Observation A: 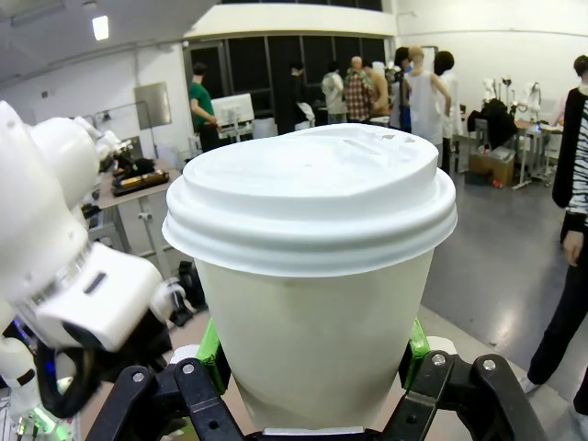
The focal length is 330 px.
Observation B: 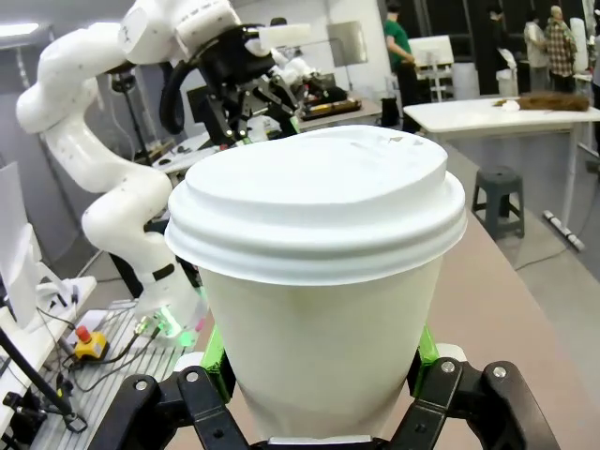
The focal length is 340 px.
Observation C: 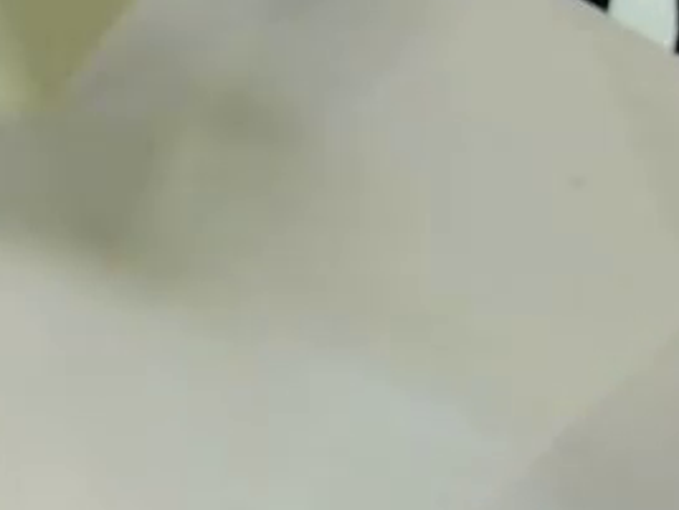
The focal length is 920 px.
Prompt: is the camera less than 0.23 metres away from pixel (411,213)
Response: No.

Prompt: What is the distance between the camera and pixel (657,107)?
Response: About 0.4 metres.

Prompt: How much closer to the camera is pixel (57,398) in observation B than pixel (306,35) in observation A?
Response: 5.6 metres.

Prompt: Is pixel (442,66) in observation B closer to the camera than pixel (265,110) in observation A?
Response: Yes.

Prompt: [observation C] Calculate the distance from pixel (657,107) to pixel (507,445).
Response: About 0.2 metres.

